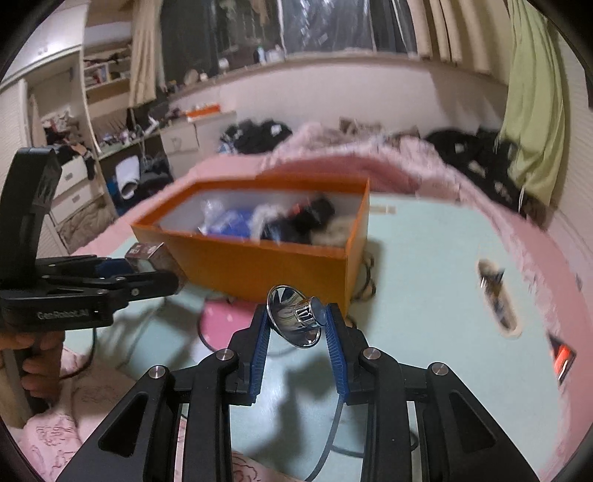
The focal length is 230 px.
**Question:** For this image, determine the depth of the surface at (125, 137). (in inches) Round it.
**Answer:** It's roughly 52 inches from the lens.

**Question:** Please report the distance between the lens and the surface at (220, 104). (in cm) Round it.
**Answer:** Roughly 137 centimetres from the viewpoint.

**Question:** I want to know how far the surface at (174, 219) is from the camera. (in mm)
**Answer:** 268 millimetres, roughly.

